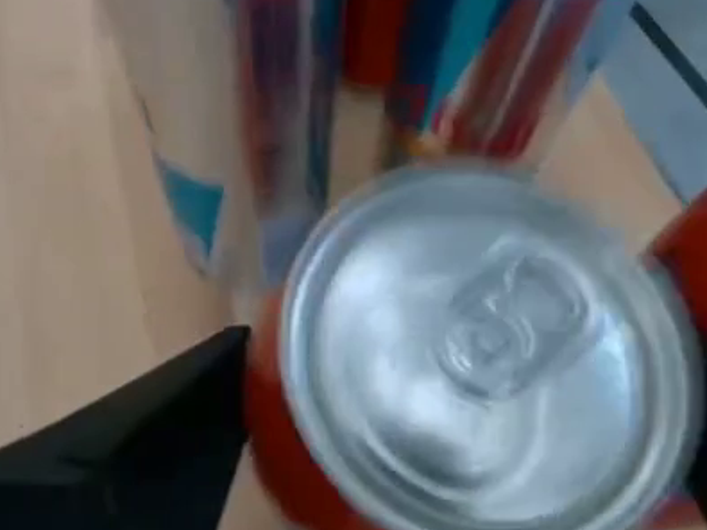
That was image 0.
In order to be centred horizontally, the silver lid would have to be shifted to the left.
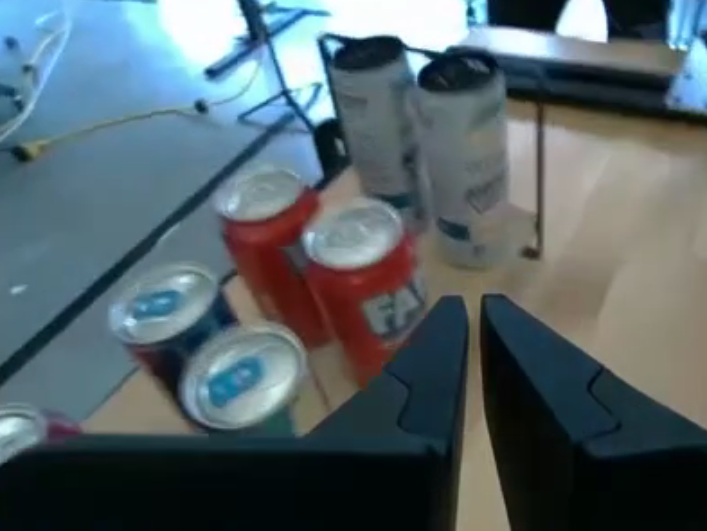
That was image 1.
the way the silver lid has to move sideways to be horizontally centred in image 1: right.
